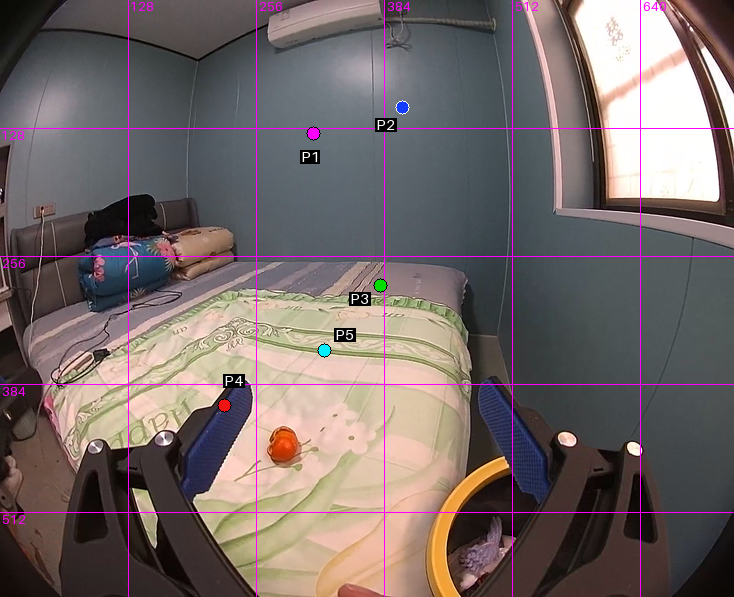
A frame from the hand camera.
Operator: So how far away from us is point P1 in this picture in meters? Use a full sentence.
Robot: Point P1 has a depth from the camera of 1.74m.
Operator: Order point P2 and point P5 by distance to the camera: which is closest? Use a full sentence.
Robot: In this photo, of point P2 and point P5, the one closer to the camera is point P5.
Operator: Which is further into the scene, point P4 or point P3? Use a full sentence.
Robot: Seen from the camera, of point P4 and point P3 the further one is point P3.
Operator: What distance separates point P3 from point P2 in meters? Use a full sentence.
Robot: The estimated distance from point P2 to point P3 is 1.21m.
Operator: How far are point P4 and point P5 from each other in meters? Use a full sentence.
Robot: Taking depth into account, point P4 and point P5 are 0.60m apart.
